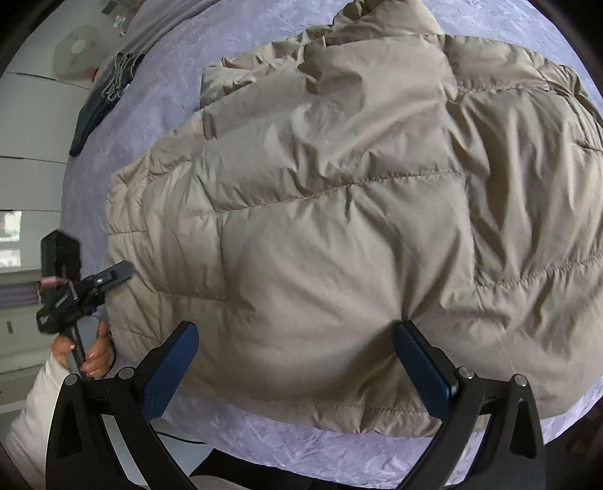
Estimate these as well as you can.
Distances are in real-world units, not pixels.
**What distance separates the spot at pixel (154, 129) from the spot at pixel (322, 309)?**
Around 32.4 cm, point to point.

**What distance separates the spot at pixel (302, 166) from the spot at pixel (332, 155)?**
Around 1.4 cm, point to point.

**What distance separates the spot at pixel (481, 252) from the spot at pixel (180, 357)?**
Around 13.3 cm, point to point.

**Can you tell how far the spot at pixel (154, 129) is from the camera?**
It's roughly 24.3 cm from the lens.

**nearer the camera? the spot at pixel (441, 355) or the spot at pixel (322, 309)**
Pretty sure it's the spot at pixel (441, 355).

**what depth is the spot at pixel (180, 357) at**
8.4 cm.

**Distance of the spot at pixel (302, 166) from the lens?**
I'd say 9.5 cm.

